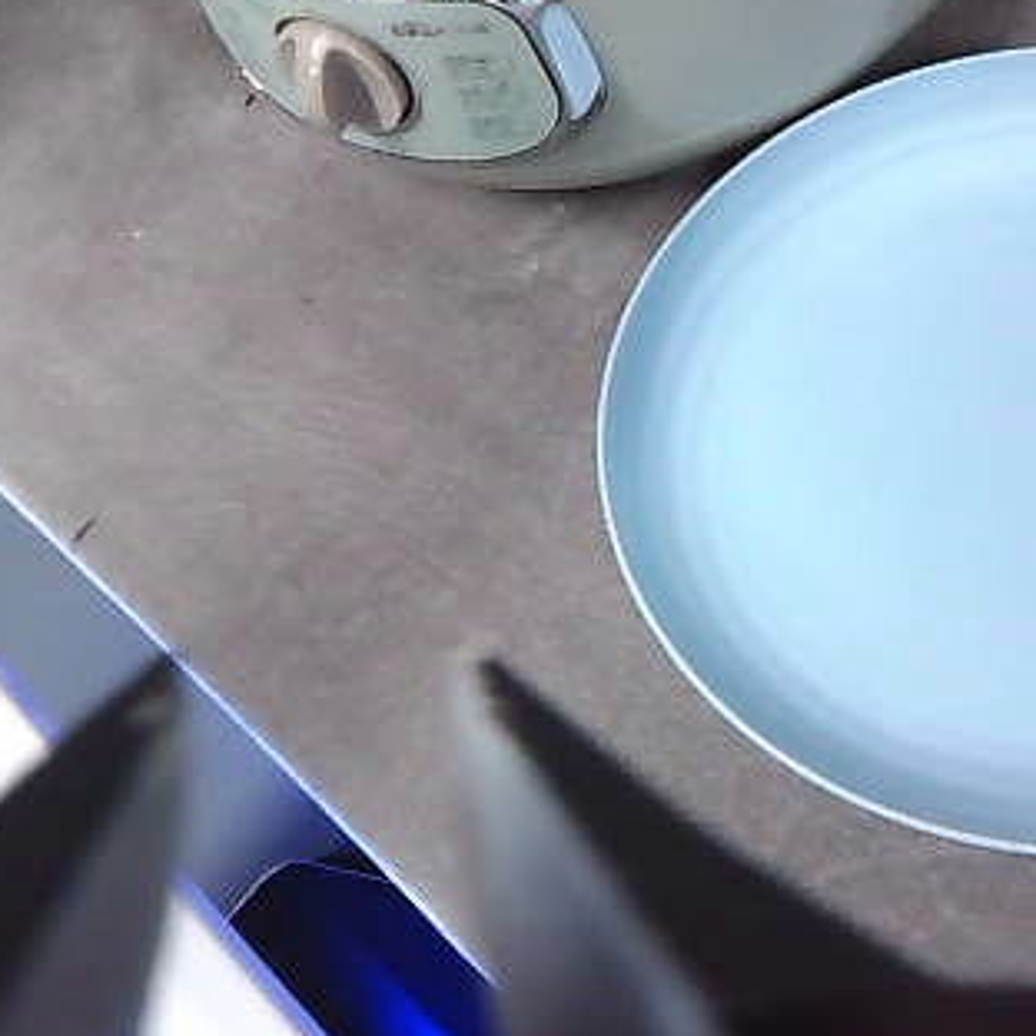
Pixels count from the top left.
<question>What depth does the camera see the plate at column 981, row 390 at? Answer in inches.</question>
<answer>14.6 in</answer>
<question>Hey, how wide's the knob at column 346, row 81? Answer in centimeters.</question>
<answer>3.5 cm</answer>
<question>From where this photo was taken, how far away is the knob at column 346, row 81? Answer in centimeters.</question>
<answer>38.3 cm</answer>
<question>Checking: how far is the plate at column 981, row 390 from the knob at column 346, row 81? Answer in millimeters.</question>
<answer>176 mm</answer>
